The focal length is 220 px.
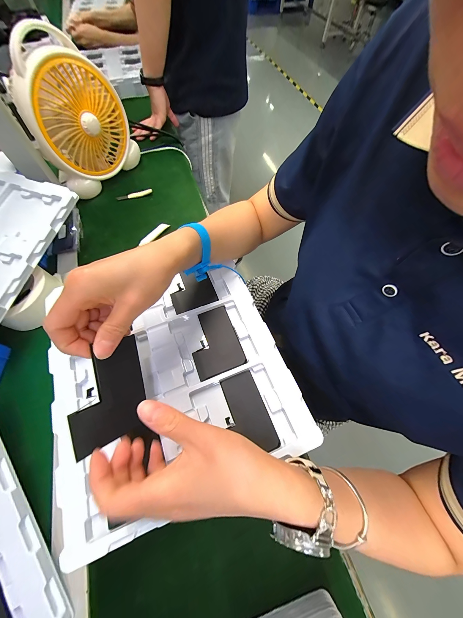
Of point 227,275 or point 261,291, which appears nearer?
point 227,275

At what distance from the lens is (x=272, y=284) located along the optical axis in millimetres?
631

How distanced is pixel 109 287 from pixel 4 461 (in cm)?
26.1

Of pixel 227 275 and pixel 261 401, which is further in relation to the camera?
pixel 227 275

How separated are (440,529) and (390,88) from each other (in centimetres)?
40.3

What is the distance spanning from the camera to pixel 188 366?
288mm

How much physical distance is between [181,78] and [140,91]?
0.25m

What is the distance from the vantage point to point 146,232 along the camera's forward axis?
50.2 cm

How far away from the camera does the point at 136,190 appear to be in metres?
0.54

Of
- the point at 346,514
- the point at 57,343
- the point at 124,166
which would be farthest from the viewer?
the point at 124,166

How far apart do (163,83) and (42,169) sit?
17.88 inches

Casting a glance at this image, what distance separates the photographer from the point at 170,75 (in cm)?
62.8

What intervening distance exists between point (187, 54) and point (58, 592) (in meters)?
1.07

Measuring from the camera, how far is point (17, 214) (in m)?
0.38

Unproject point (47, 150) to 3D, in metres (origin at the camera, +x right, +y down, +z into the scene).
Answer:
(-0.353, -0.304, 0.423)

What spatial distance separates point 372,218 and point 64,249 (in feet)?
1.80

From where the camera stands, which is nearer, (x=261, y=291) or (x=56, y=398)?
(x=56, y=398)

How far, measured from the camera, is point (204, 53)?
61.7cm

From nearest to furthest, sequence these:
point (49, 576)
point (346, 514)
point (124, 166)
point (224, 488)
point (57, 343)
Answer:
1. point (224, 488)
2. point (57, 343)
3. point (346, 514)
4. point (49, 576)
5. point (124, 166)

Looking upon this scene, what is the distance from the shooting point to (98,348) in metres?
0.19

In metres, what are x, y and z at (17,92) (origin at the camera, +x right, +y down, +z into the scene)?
(-0.398, -0.403, 0.410)

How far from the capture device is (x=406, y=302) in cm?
18.9

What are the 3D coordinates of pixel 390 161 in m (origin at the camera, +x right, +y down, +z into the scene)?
(0.135, -0.125, 0.188)
